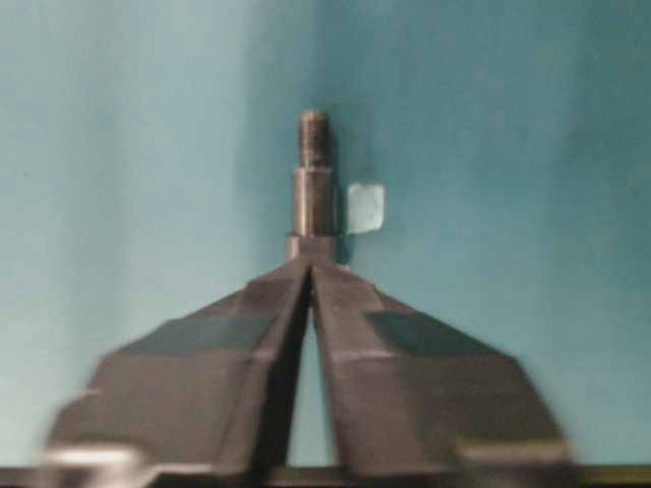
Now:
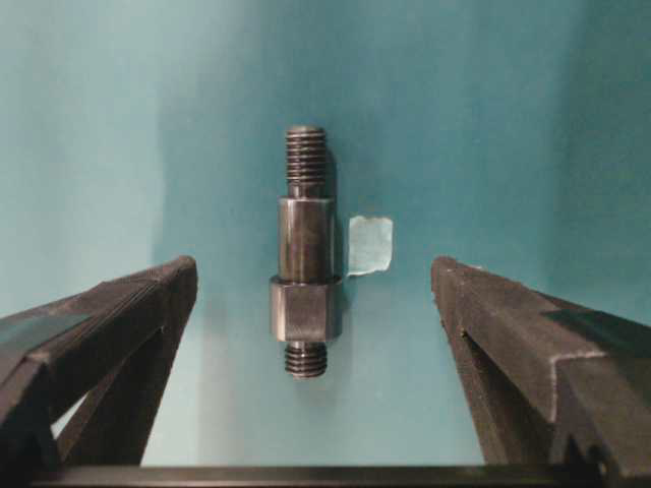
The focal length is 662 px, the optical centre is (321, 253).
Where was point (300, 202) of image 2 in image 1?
[309, 172]
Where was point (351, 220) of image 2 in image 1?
[350, 187]
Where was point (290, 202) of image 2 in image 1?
[302, 172]
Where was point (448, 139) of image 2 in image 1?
[428, 121]
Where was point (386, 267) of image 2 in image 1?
[378, 226]
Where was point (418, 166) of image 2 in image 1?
[405, 143]
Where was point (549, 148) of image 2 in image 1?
[511, 129]
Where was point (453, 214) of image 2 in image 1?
[433, 182]
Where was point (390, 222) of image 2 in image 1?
[381, 189]
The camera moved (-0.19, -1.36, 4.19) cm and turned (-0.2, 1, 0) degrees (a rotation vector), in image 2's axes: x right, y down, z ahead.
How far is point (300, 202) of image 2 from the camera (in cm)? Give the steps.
Match in image 1: (309, 172)
Lens distortion: small
Without the rotation = (309, 172) rotated by (0.2, -1, 0) degrees = (297, 170)
Disparity in y = 170 - 202 = -32 px
Pixels from centre = 170 - 253 = -83 px
Depth = (focal length × move down - pixels from centre × move ahead) / disparity = (662 × (-1.36) - (-83) × 4.19) / (-32) = (-900.32 - (-347.77)) / (-32) = -552.55 / (-32) = 17.3 cm
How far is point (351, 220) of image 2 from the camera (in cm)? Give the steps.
Match in image 1: (350, 187)
Lens distortion: small
Without the rotation = (350, 187) rotated by (0.2, -1, 0) degrees = (338, 185)
Disparity in y = 185 - 220 = -35 px
Pixels from centre = 185 - 253 = -68 px
Depth = (focal length × move down - pixels from centre × move ahead) / disparity = (662 × (-1.36) - (-68) × 4.19) / (-35) = (-900.32 - (-284.92)) / (-35) = -615.4 / (-35) = 17.6 cm
